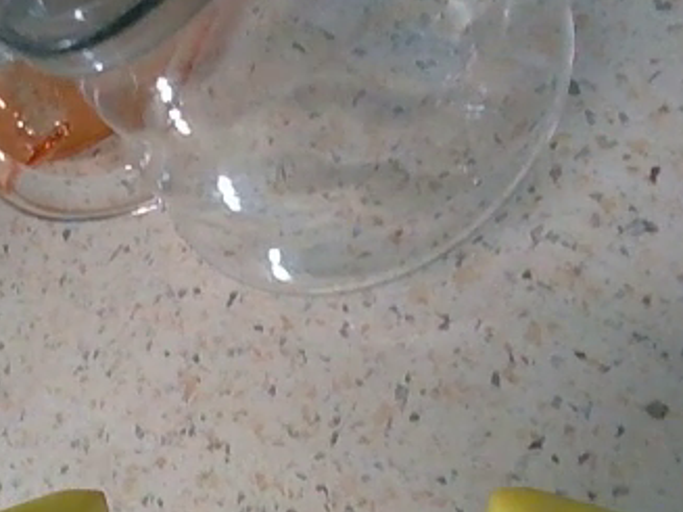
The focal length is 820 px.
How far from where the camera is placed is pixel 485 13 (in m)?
0.207

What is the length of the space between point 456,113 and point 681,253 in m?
0.063

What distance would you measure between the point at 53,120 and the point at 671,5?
0.497 feet

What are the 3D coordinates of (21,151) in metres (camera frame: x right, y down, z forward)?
(-0.079, -0.026, 0.195)

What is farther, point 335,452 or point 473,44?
point 473,44

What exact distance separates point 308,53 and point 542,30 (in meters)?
0.067

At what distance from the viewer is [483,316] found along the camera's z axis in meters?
0.177

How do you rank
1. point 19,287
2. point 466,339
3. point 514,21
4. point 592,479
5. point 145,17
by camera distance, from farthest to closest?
point 19,287, point 514,21, point 466,339, point 592,479, point 145,17

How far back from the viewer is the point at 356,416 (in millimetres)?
182

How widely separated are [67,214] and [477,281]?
0.138 meters

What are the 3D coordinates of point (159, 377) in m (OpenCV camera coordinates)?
(-0.048, 0.032, 0.212)

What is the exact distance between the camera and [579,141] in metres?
0.182

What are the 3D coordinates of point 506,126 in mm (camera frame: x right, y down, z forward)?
(38, -30, 192)

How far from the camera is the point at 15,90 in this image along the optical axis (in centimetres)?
19.6

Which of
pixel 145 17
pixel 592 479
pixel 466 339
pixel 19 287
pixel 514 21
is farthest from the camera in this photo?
pixel 19 287

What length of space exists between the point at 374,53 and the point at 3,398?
14.7 cm

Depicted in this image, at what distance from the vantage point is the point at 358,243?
19.9cm

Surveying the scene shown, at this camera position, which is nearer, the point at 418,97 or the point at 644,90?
the point at 644,90

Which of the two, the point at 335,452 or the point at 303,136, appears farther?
the point at 303,136

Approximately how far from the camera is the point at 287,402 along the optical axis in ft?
0.630

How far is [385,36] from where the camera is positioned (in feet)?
0.722

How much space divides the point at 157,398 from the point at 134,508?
0.091 feet

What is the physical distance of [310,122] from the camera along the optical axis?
22.1 centimetres
